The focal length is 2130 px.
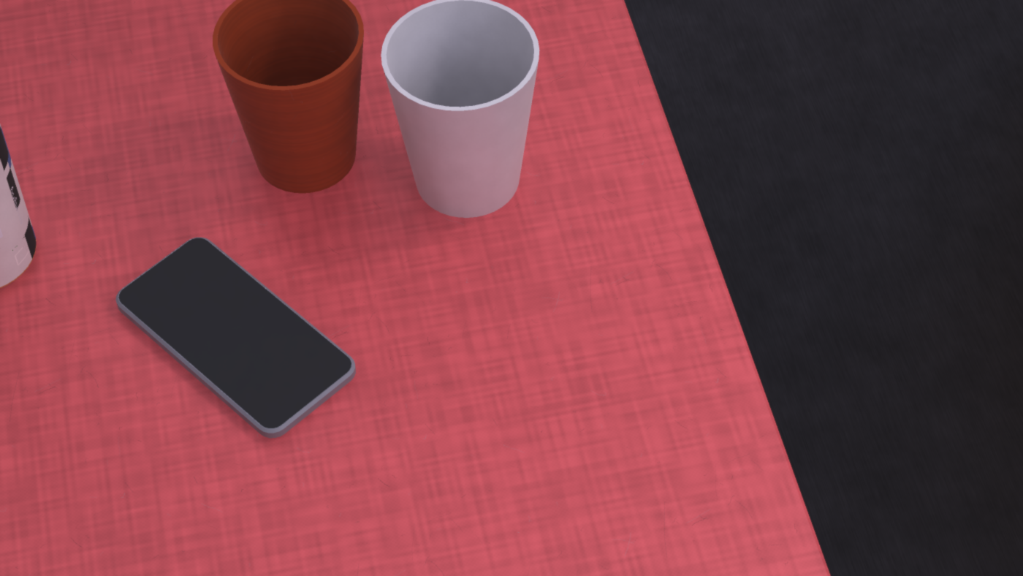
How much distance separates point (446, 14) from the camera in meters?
1.25

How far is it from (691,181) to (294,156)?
131.6cm

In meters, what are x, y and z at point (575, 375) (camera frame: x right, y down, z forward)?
(0.036, 0.050, 1.209)

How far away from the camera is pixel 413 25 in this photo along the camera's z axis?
124.1 cm

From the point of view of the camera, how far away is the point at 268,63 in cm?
129.3

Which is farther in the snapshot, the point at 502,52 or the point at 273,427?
the point at 502,52

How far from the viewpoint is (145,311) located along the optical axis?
1234 millimetres

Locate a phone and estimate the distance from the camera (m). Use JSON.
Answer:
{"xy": [236, 336], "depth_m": 1.221}

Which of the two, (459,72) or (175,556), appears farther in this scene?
(459,72)

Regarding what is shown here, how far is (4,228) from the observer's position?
122.3 centimetres

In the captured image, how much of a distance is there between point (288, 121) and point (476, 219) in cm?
13.1

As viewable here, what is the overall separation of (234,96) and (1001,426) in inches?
51.22

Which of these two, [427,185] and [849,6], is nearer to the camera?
[427,185]

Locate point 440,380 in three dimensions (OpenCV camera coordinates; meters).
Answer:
(-0.041, 0.053, 1.209)

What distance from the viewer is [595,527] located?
114.7cm

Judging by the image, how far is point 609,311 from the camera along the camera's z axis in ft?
4.06

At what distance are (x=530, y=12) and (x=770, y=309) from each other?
1080 mm

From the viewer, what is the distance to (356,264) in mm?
1263
